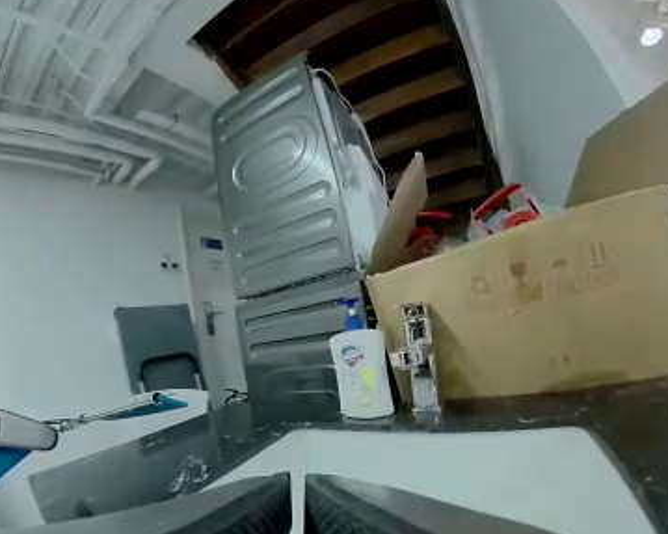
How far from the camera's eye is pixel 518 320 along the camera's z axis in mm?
406

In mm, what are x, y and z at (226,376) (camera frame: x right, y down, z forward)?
(-1099, 1100, 2569)

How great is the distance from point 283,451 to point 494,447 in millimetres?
292

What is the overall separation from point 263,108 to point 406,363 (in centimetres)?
107.9

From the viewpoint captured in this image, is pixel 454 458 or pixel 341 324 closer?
pixel 454 458

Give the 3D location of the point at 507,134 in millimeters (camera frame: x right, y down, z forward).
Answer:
(1192, -946, 1818)

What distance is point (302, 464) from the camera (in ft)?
1.068

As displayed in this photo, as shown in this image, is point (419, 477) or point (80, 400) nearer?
point (419, 477)

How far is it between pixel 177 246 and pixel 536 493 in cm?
293.3

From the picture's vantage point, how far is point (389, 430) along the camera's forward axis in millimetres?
371

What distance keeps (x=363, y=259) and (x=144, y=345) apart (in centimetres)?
181.0

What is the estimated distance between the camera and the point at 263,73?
1.681 meters

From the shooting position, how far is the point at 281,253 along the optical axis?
3.091ft

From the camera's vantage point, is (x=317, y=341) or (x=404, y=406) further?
(x=317, y=341)

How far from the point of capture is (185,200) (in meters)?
2.756

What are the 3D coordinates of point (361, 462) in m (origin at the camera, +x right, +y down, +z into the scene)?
(0.043, 0.248, 0.308)

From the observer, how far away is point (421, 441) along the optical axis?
331 millimetres

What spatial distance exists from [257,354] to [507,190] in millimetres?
891

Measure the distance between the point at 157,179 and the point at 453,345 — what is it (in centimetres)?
294.9

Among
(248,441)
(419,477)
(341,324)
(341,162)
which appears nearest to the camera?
(419,477)

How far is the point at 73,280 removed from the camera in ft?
5.229

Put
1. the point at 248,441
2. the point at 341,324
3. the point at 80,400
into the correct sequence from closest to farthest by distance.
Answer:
1. the point at 248,441
2. the point at 341,324
3. the point at 80,400

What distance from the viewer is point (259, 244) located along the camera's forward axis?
985 millimetres
